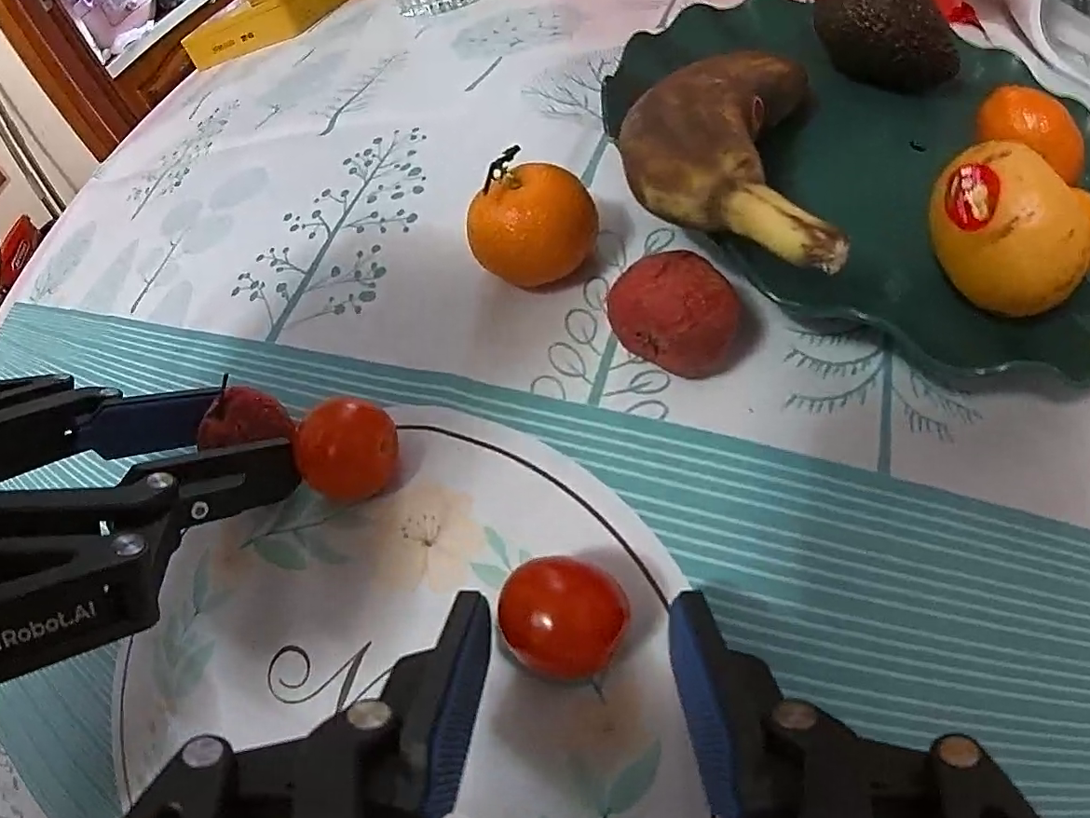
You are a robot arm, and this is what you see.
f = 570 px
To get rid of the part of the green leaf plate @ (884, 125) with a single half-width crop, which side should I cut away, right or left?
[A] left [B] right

[B] right

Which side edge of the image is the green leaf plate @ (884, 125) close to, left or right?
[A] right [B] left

[A] right

